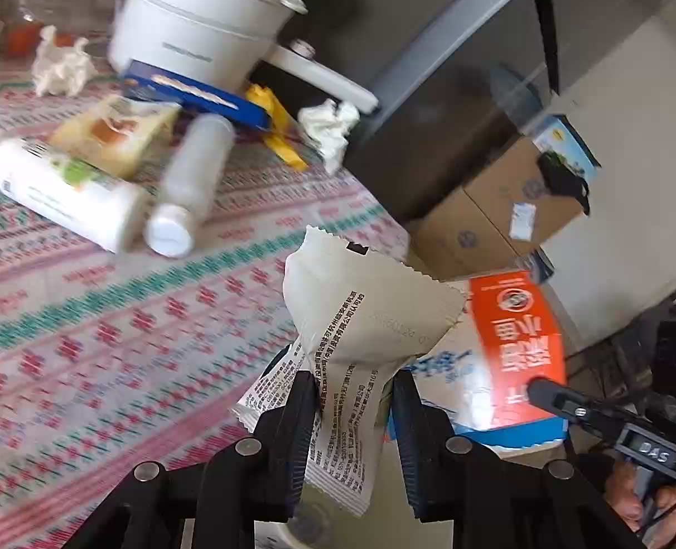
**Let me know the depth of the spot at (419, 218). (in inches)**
The camera is 53.3 inches from the spot at (419, 218).

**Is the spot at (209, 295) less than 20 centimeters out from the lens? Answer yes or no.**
No

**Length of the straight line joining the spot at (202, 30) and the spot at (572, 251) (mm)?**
They're about 2885 millimeters apart.

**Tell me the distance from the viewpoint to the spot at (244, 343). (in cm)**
It's about 25.2 centimeters away.

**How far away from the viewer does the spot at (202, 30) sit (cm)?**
Maybe 29.8 centimeters.

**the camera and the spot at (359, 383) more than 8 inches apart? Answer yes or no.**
No

